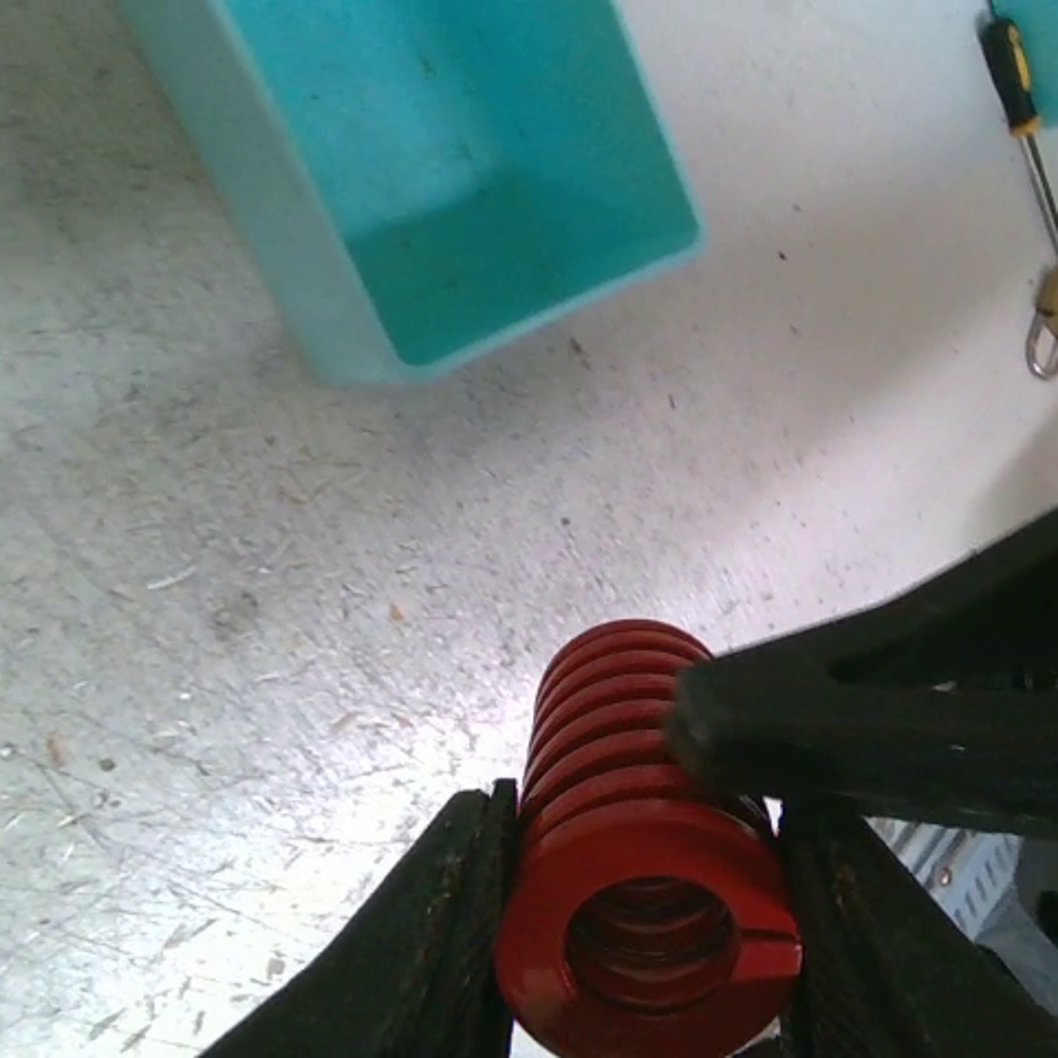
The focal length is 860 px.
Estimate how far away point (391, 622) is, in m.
0.268
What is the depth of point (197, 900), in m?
0.234
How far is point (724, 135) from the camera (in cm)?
35.2
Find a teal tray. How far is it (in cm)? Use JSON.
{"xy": [419, 177], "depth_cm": 27.3}
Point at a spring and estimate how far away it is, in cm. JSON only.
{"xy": [635, 750], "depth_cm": 9.6}
